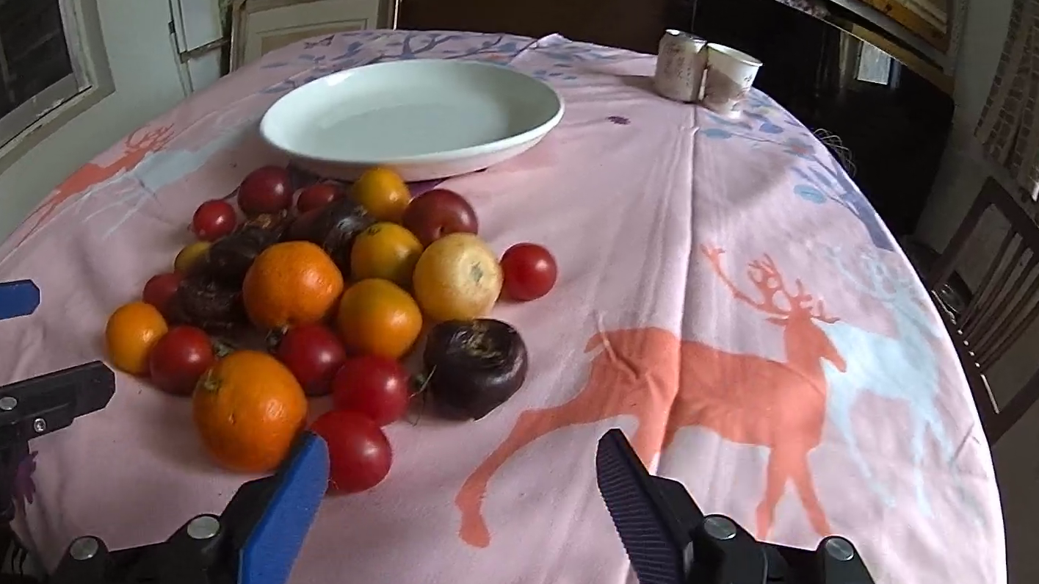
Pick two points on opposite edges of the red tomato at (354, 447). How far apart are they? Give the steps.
Physical span ≈ 2.9 cm
Endpoints: (341, 410), (369, 489)
Span in the image = √((369 − 341)² + (489 − 410)²) = 84 px
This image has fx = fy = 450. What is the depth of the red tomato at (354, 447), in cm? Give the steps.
Distance = focal length × physical span ÷ span in the image = 450 × 2.9 ÷ 84 = 15.5 cm
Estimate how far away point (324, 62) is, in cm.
58.3
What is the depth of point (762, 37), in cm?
84.1
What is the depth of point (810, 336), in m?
0.210
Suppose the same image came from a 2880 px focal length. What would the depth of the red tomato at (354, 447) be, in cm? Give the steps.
Distance = focal length × physical span ÷ span in the image = 2880 × 2.9 ÷ 84 = 99.4 cm
